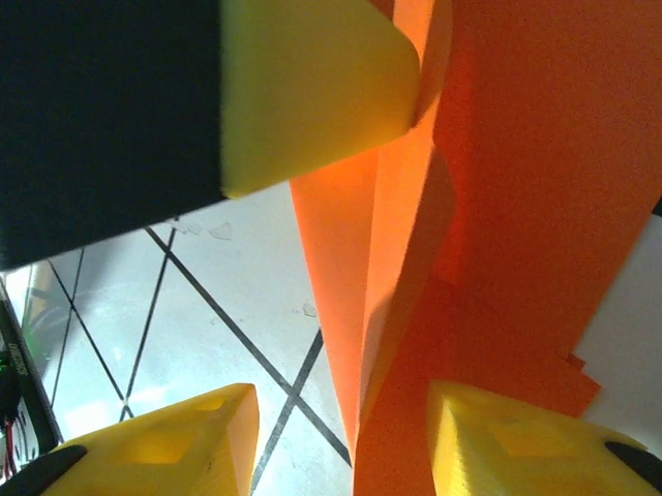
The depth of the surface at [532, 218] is 90 mm.
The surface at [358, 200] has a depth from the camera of 120 mm.
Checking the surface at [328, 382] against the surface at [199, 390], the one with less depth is the surface at [328, 382].
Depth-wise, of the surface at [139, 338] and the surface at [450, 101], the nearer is the surface at [450, 101].
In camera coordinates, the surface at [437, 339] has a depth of 104 mm.
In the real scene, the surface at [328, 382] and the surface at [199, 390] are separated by 78 mm, point to point.
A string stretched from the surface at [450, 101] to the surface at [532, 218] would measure 35 mm.
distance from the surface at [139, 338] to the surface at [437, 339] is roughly 174 mm
